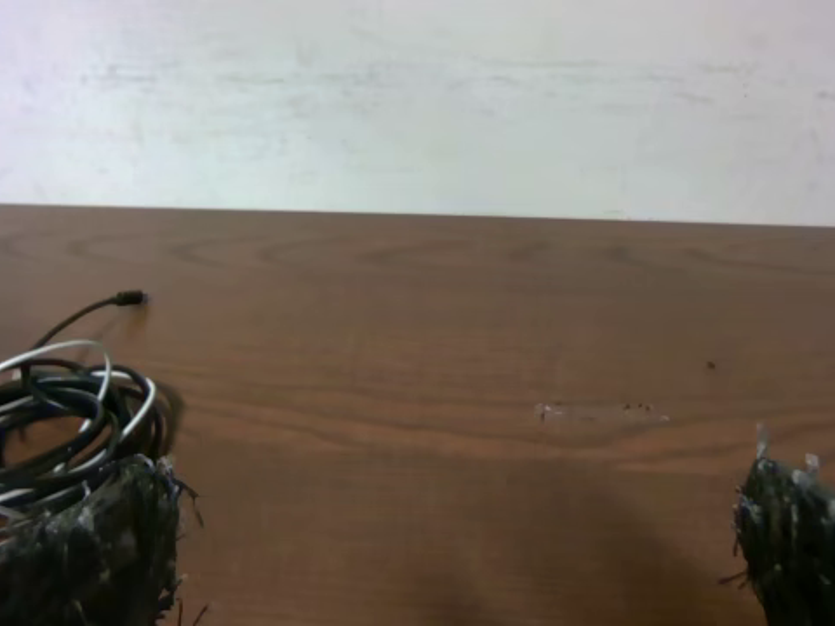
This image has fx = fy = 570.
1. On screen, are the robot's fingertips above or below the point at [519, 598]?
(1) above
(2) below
(1) above
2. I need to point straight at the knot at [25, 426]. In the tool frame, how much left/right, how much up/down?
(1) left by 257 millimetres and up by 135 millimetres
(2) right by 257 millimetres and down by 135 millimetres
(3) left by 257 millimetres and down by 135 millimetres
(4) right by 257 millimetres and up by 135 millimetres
(3) left by 257 millimetres and down by 135 millimetres
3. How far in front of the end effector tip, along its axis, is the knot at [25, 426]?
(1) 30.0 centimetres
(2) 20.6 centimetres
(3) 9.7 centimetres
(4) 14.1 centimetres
(2) 20.6 centimetres
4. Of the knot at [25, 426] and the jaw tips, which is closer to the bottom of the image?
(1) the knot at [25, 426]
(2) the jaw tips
(2) the jaw tips
